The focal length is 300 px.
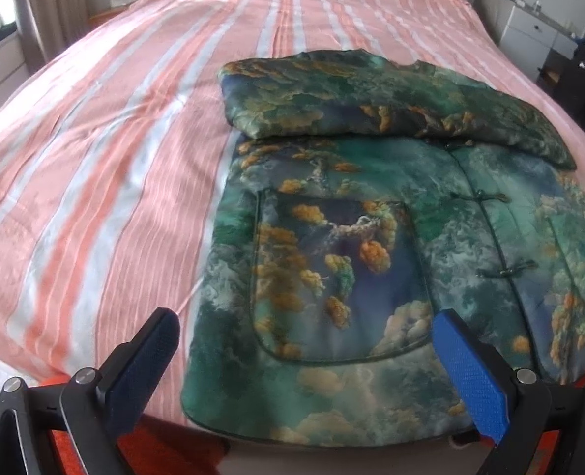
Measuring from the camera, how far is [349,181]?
273 mm

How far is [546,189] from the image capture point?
0.983ft

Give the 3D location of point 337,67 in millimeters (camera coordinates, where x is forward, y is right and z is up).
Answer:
(383, 63, 245)

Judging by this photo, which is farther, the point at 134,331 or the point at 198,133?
the point at 198,133

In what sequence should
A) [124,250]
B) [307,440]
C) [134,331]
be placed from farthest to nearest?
1. [124,250]
2. [134,331]
3. [307,440]

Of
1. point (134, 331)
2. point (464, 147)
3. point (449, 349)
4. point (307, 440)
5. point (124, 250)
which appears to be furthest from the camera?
point (464, 147)

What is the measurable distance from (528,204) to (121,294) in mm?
434

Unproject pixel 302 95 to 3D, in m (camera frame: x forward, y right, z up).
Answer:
(0.315, 0.010, 0.159)

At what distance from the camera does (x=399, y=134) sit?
1.077 ft

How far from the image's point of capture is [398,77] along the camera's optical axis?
1.229 feet

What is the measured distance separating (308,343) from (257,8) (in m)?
1.00

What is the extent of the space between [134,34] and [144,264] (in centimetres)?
66.9

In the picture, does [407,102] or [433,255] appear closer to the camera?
[433,255]

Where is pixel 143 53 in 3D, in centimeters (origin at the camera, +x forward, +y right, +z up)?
(49.1, -31.7, 37.9)

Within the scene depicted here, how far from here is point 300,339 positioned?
0.19m

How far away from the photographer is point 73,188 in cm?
28.1

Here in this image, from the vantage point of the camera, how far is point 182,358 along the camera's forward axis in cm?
20.5

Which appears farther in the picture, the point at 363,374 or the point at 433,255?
the point at 433,255

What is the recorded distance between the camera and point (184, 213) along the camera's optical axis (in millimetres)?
272

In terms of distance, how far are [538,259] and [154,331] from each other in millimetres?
332

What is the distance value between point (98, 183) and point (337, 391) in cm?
31.4

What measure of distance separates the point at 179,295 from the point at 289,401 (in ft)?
0.38

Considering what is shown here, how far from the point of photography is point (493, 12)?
3.784 feet
